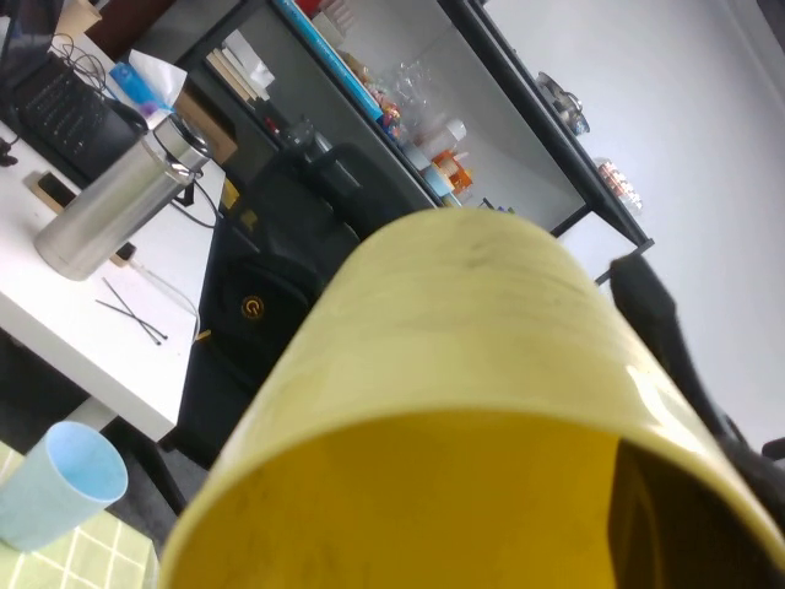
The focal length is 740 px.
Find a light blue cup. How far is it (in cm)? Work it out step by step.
Pixel: (61, 484)
Endpoints: (29, 451), (78, 524)
Size in the image = sqrt((78 - 29)^2 + (524 - 451)^2) = 88 px
Real size ≈ 7.4 cm
Depth = focal length * real size / size in the image = 740 * 7.4 / 88 = 62.2 cm
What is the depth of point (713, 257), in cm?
255.4
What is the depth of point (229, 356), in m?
2.224
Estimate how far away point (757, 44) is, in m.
2.315
